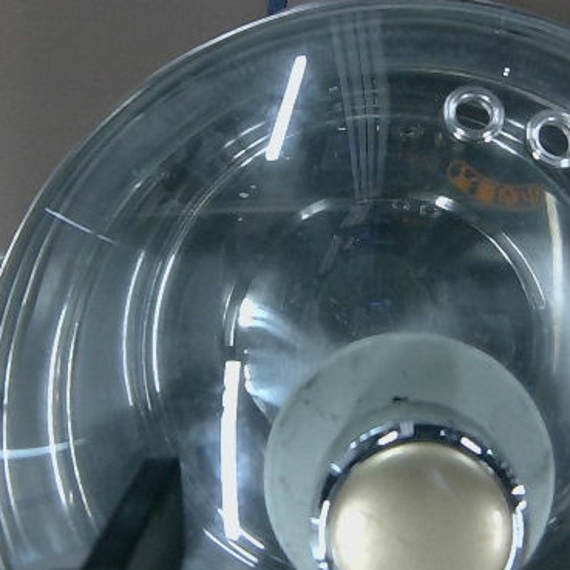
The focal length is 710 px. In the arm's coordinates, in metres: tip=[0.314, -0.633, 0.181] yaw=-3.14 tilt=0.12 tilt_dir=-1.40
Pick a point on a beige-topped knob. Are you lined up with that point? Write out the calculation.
Beige-topped knob: at (424, 519)
Going straight down, the gripper lands at: (396, 473)
Gap right in the image ≈ 0.004 m
Gap up in the image ≈ -0.004 m
Image right, in the arm's axes = (cos(yaw), sin(yaw)) = (cos(-3.14), sin(-3.14)) = (-1.000, -0.002)
Image up, in the arm's axes = (-sin(yaw), cos(yaw)) = (0.002, -1.000)
Move = gap right * image right + gap up * image up = 0.004 * (-1.000, -0.002) + (-0.004) * (0.002, -1.000) = (-0.004, 0.004) m
Goal = tip + move = (0.314, -0.633) + (-0.004, 0.004) = (0.310, -0.629) m
Length of the move = sqrt((-0.004)^2 + 0.004^2) = 0.006 m
Lined up (within 0.02 m)? 0.006 < 0.02, so yes
